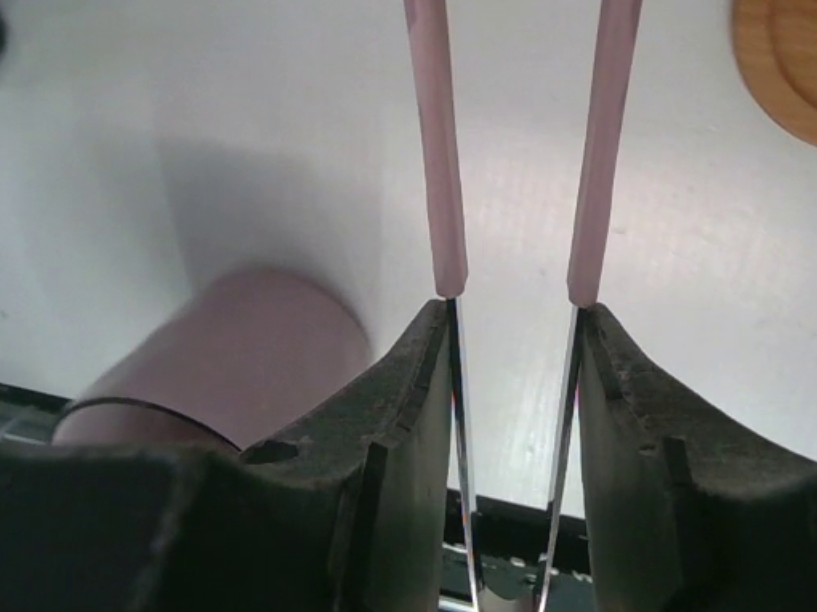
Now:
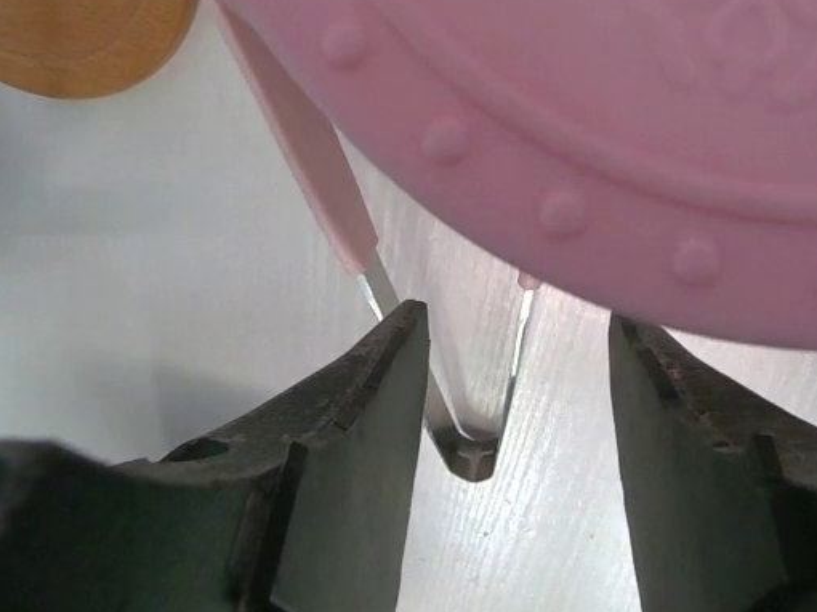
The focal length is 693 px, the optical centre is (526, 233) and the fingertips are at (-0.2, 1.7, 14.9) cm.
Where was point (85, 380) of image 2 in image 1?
[103, 159]
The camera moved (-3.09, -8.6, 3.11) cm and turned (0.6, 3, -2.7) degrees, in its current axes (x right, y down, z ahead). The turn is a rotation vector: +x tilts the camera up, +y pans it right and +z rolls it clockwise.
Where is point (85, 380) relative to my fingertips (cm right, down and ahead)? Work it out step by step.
Same point in image 1: (103, 159)
Lens distortion: small
Without the rotation = (103, 159) rotated by (-0.6, -3, 2.7) degrees = (56, 143)
Parallax in y = 143 − 380 = -237 px
Pixels from centre = 143 − 233 = -90 px
Depth = (focal length × move down − pixels from centre × move ahead) ÷ parallax = (693 × (-8.6) − (-90) × 3.11) ÷ (-237) = (-5959.8 − (-279.9)) ÷ (-237) = -5679.9 ÷ (-237) = 24.0 cm
Right of the camera ≈ -15.5 cm
Down from the camera ≈ 5.1 cm
Offset = (right, down, depth) − fingertips = (-15.5, 5.1, 24.0) − (-0.2, 1.7, 14.9) = (-15.3, 3.4, 9.1) cm
Between the fingers? no
